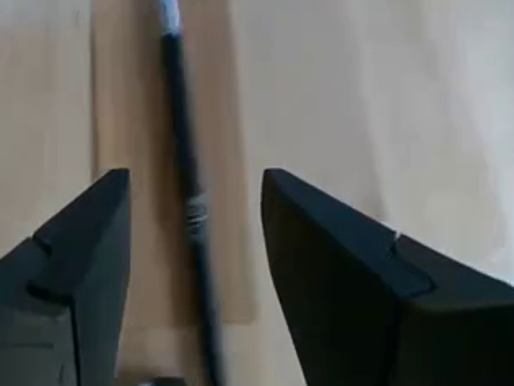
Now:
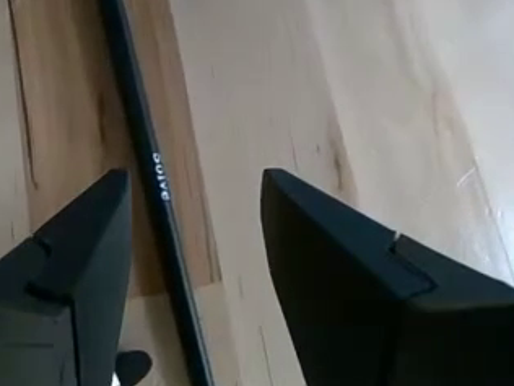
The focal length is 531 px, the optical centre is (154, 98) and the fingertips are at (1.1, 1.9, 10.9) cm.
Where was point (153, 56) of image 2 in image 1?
[213, 111]
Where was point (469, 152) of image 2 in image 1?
[504, 232]
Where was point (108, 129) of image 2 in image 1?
[163, 170]
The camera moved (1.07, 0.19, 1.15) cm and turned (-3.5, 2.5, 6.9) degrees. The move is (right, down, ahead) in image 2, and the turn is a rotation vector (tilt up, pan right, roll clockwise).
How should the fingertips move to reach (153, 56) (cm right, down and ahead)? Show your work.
Same point in image 1: (213, 111)
Lens distortion: small
Without the rotation = (213, 111) rotated by (3.5, -2.5, -6.9) degrees = (189, 73)
Shift in x = 189 - 153 = 36 px
Pixels from centre = 189 - 154 = 35 px
Depth = (focal length · move right - pixels from centre · move ahead) / shift = (531 · 1.07 - 35 · 1.15) / 36 = (568.17 - 40.25) / 36 = 527.92 / 36 = 14.7 cm
Right of the camera = (x - centre x) · depth / focal length = (153 - 154) · 14.7 / 531 = 0.0 cm
Down from the camera = (y - centre y) · depth / focal length = (56 - 98) · 14.7 / 531 = -1.2 cm
Offset = (right, down, depth) - fingertips = (0.0, -1.2, 14.7) - (1.1, 1.9, 10.9) = (-1.1, -3.1, 3.8) cm
Between the fingers? no
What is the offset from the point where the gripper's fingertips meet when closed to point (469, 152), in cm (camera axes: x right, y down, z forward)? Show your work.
Same point in image 1: (504, 232)
Lens distortion: small, but the point shifts too little to triangulate reliably
Depth ≈ 15.8 cm
Right of the camera = (x - centre x) · depth / focal length = (469 - 154) · 15.8 / 531 = 9.4 cm
Down from the camera = (y - centre y) · depth / focal length = (152 - 98) · 15.8 / 531 = 1.6 cm
Offset = (right, down, depth) - fingertips = (9.4, 1.6, 15.8) - (1.1, 1.9, 10.9) = (8.3, -0.3, 4.9) cm
Between the fingers? no
